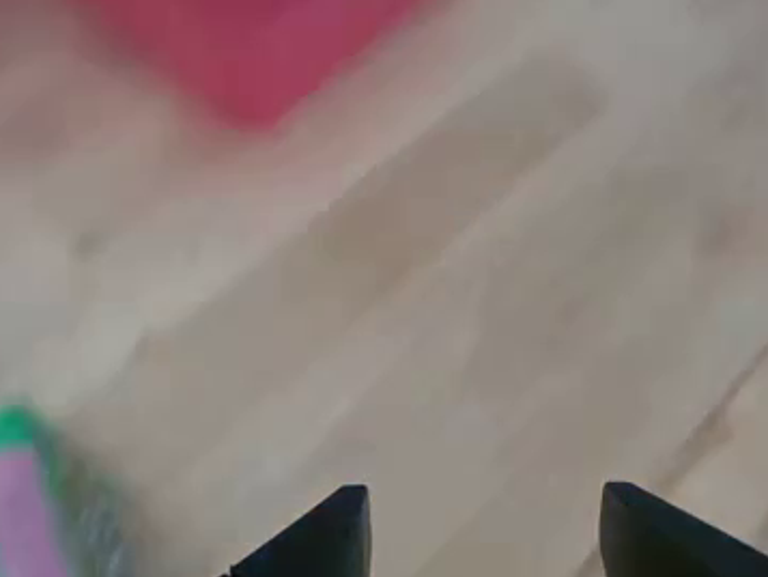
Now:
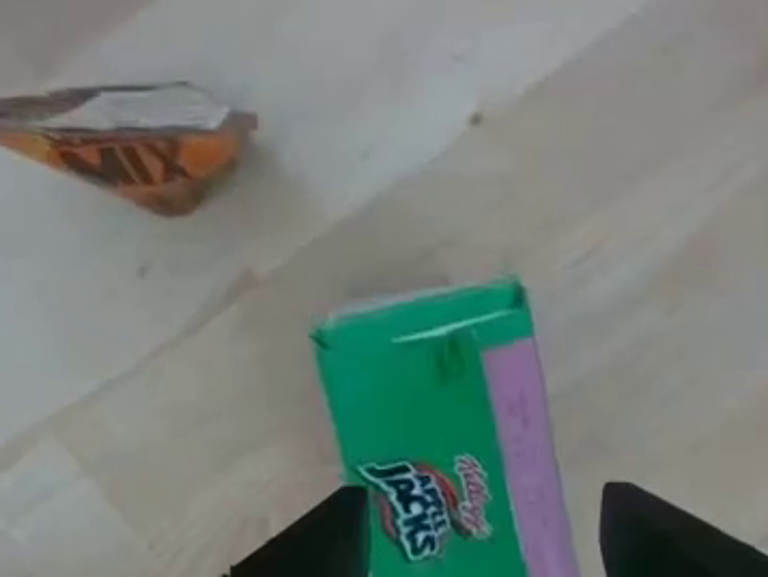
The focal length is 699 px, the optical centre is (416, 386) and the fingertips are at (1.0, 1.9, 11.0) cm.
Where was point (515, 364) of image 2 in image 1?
[6, 465]
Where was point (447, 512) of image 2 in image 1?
out of view
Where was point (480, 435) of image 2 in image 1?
out of view
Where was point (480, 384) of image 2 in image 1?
out of view
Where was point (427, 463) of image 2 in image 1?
out of view
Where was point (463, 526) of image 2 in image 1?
out of view
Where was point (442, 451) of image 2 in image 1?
out of view
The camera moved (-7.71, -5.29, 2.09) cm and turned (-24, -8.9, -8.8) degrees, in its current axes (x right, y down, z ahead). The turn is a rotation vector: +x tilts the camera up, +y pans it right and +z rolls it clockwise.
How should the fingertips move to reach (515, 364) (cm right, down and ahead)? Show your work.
In image 1: (6, 465)
Lens distortion: small
Without the rotation = (6, 465) rotated by (24, 8.9, 8.8) degrees = (138, 115)
Disparity in x = 138 - 515 = -377 px
Pixels from centre = 138 - 416 = -278 px
Depth = (focal length * move right - pixels from centre * move ahead) / disparity = (699 * (-7.71) - (-278) * 2.09) / (-377) = (-5389.29 - (-581.02)) / (-377) = -4808.27 / (-377) = 12.8 cm
Right of the camera = (x - centre x) * depth / focal length = (515 - 416) * 12.8 / 699 = 1.8 cm
Down from the camera = (y - centre y) * depth / focal length = (364 - 386) * 12.8 / 699 = -0.4 cm
Offset = (right, down, depth) - fingertips = (1.8, -0.4, 12.8) - (1.0, 1.9, 11.0) = (0.8, -2.3, 1.8) cm
Between the fingers? no
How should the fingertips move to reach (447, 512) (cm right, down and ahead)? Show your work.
In image 1: out of view, so can't triangulate
Depth by eye: about 12.9 cm
Right of the camera = (x - centre x) * depth / focal length = (447 - 416) * 12.9 / 699 = 0.6 cm
Down from the camera = (y - centre y) * depth / focal length = (512 - 386) * 12.9 / 699 = 2.3 cm
Offset = (right, down, depth) - fingertips = (0.6, 2.3, 12.9) - (1.0, 1.9, 11.0) = (-0.4, 0.4, 1.9) cm
Between the fingers? no
